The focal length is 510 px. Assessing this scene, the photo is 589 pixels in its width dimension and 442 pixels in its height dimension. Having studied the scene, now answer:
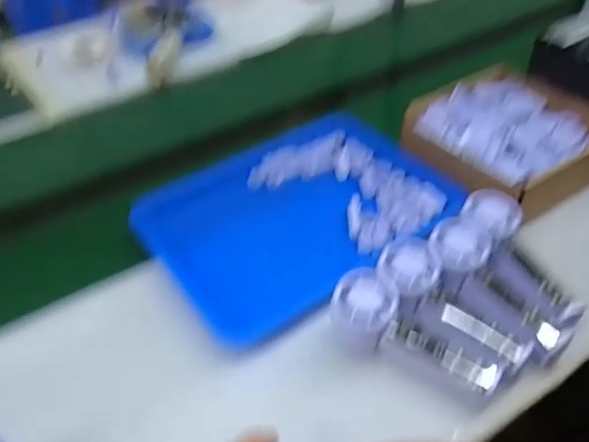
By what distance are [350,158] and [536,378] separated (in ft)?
1.170

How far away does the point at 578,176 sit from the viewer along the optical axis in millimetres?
660

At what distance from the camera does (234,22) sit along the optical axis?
3.361ft

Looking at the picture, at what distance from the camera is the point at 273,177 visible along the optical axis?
68.1 centimetres

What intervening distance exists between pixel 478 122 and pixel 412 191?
133mm

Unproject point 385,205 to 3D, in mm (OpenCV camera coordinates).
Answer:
(112, -19, 629)

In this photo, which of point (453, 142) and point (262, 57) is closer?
point (453, 142)

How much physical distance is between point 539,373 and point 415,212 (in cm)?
22.8

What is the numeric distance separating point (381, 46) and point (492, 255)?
744 mm

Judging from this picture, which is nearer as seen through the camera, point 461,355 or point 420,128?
point 461,355

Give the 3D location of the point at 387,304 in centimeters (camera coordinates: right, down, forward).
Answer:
(8.2, 7.4, 45.6)

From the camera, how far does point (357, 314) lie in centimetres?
45.1

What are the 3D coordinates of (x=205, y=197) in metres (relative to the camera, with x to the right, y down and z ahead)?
(-0.114, -0.030, 0.655)

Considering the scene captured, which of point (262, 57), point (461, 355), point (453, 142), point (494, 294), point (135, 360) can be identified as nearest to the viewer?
point (461, 355)

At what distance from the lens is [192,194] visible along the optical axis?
0.651 m

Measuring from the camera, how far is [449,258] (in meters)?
0.492

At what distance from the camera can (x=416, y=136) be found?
67.3 cm

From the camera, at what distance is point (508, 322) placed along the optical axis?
47.3 centimetres

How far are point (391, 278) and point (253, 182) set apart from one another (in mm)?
269

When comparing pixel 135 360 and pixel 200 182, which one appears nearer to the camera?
pixel 135 360

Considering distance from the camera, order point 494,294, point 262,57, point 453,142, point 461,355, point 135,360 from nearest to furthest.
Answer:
point 461,355
point 494,294
point 135,360
point 453,142
point 262,57

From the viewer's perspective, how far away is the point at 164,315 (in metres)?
0.573

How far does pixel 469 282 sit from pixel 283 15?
2.405ft
